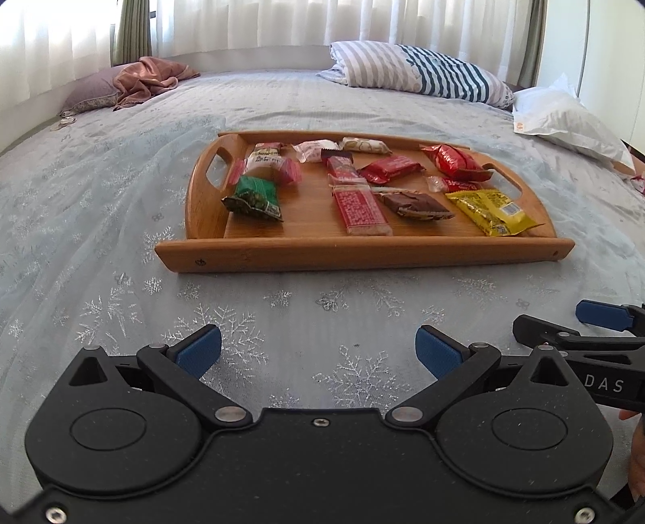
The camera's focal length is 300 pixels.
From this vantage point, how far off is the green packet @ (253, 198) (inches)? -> Roughly 8.9in.
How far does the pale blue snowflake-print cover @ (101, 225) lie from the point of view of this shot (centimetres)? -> Somewhere near 21.9cm.
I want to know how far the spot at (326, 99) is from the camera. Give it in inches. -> Depth: 28.5in.
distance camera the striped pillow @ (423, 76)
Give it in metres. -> It's about 1.019m away.
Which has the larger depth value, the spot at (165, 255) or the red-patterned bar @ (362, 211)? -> Probably the red-patterned bar @ (362, 211).
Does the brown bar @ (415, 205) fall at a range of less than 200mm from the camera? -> no
